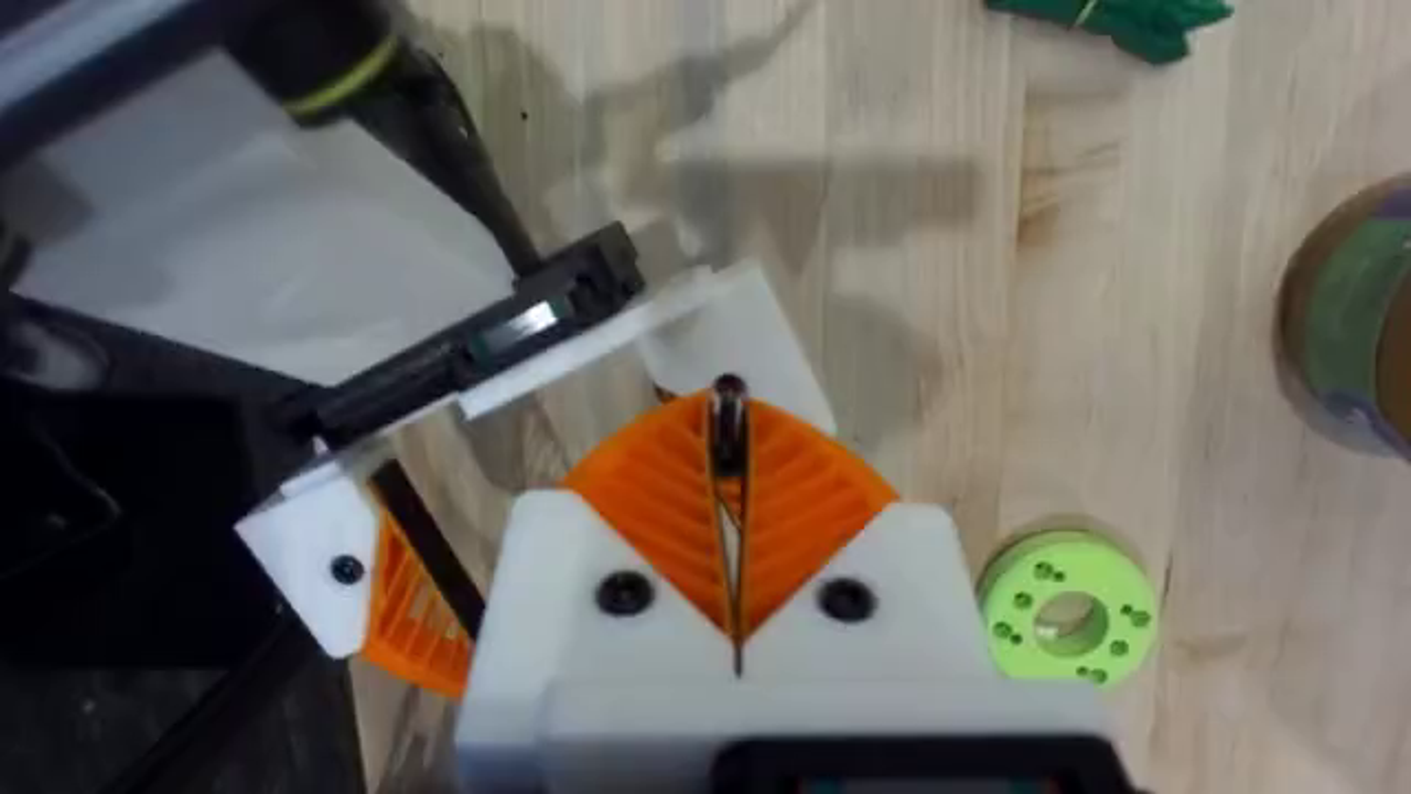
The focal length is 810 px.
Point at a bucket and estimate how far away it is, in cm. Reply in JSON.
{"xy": [1348, 309], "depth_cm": 33.9}
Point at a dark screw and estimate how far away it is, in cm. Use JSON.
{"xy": [724, 415], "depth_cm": 18.2}
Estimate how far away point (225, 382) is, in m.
1.307
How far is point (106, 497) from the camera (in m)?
1.370
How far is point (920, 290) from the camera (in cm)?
39.5
